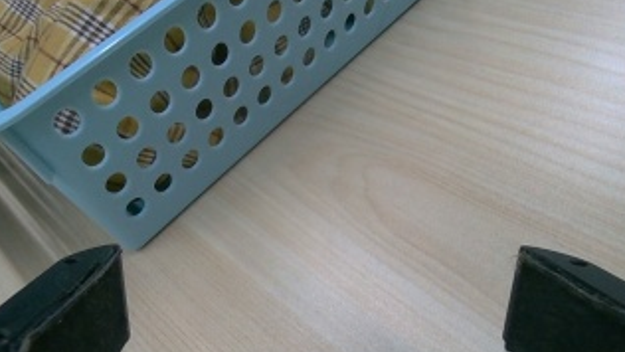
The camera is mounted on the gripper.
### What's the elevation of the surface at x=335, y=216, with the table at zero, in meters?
0.000 m.

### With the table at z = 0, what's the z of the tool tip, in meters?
0.048 m.

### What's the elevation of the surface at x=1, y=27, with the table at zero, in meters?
0.049 m.

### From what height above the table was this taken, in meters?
0.146 m.

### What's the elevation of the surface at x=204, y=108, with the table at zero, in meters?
0.036 m.

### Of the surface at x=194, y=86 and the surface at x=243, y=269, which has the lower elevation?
The surface at x=243, y=269.

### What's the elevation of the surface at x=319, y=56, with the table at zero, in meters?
0.020 m.

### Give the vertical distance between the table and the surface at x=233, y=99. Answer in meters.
0.033 m.

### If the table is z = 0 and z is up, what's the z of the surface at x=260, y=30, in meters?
0.051 m.

